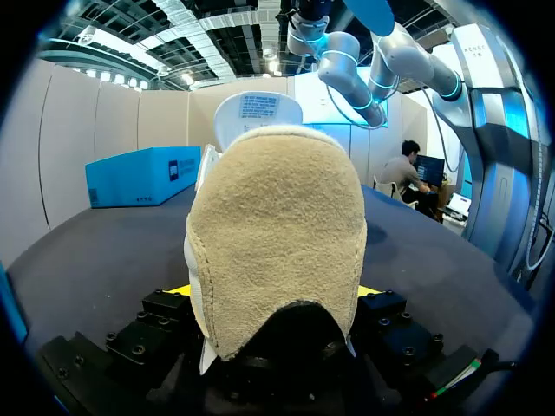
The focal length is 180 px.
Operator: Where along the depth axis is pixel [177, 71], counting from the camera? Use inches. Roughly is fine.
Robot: Depth: 158in.
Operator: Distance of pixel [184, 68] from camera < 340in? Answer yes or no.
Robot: Yes.
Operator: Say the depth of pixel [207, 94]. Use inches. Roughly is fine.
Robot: Maybe 85in.
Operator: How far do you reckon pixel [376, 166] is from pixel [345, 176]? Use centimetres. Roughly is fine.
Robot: About 230cm, straight-line.
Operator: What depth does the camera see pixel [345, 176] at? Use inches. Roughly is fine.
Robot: Its depth is about 2in.
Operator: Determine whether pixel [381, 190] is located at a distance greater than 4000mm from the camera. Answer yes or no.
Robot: No.
